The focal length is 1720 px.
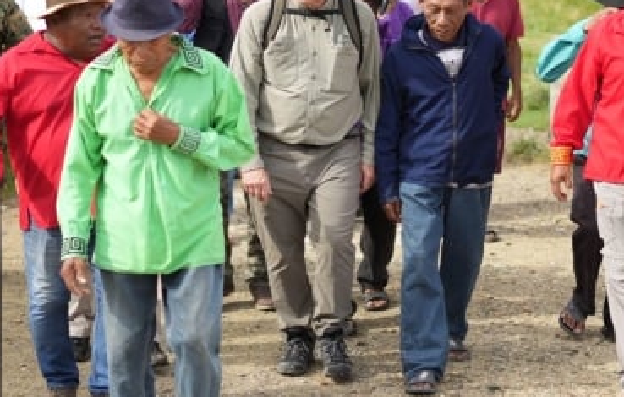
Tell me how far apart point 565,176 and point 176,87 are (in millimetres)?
1965

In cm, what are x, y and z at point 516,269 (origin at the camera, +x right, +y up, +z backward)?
(111, -39, -940)

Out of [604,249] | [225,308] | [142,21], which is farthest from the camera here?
[225,308]

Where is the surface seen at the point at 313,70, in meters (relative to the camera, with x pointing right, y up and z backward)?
(0.01, 0.52, -7.00)

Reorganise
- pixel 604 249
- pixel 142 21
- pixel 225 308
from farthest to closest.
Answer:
1. pixel 225 308
2. pixel 604 249
3. pixel 142 21

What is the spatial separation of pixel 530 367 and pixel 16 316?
2.61m

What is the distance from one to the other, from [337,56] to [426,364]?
1.30 meters

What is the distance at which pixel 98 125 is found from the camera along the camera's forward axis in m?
5.69

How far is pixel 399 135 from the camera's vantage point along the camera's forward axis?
23.4 feet

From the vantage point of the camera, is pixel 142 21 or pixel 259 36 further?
pixel 259 36

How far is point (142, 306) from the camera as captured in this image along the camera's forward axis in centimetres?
576

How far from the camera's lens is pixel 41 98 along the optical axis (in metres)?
6.36

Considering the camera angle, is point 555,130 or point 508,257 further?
point 508,257

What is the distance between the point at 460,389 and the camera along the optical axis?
7.09 metres

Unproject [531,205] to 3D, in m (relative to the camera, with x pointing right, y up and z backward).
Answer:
(1.43, -0.04, -11.19)

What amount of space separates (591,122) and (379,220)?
156 cm

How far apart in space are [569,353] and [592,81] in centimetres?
140

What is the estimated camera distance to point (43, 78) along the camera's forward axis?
251 inches

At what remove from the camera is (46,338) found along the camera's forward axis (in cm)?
654

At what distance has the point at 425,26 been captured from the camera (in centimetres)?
705

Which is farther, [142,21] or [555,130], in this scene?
[555,130]

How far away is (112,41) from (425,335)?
5.71ft

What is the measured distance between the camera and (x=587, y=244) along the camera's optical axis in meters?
7.82
